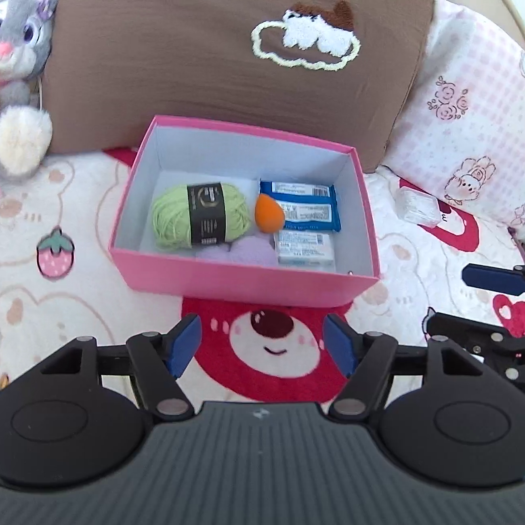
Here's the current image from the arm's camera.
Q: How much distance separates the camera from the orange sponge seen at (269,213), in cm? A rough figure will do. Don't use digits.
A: thirty-nine centimetres
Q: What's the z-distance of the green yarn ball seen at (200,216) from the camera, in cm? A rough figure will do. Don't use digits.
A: thirty-five centimetres
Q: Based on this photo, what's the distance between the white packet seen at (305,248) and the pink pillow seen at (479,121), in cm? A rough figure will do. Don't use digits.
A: forty-one centimetres
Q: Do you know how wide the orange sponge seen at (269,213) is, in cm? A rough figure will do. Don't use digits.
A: four centimetres
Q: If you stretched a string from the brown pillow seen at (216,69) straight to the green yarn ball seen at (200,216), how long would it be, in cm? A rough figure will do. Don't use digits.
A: twenty-two centimetres
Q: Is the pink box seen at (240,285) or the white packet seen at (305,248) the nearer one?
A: the pink box
